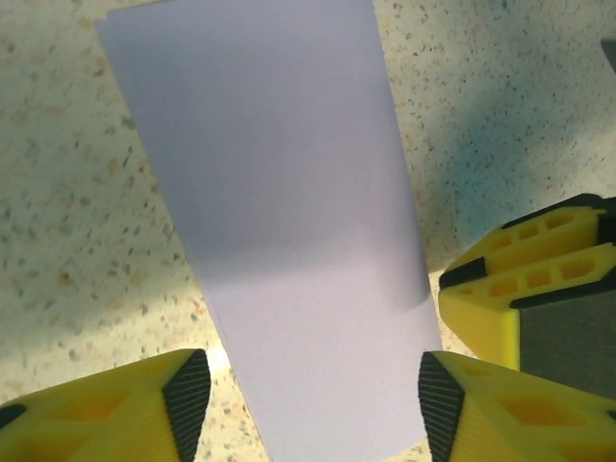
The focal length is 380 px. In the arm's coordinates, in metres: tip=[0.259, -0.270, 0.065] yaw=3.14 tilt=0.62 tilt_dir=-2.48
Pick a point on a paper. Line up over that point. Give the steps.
Paper: pixel (260, 100)
Going straight down, the gripper lands at: (241, 307)
Gap right in the image ~ 0.008 m
Gap up in the image ~ 0.077 m
Image right, in the arm's axes = (cos(yaw), sin(yaw)) = (cos(3.14), sin(3.14)) = (-1.000, 0.002)
Image up, in the arm's axes = (-sin(yaw), cos(yaw)) = (-0.002, -1.000)
Move = gap right * image right + gap up * image up = 0.008 * (-1.000, 0.002) + 0.077 * (-0.002, -1.000) = (-0.008, -0.077) m
New position = tip + move = (0.259, -0.270) + (-0.008, -0.077) = (0.251, -0.347) m
Distance to move = sqrt((-0.008)**2 + (-0.077)**2) = 0.077 m
Already lined up (within 0.02 m)? 0.077 >= 0.02, so no
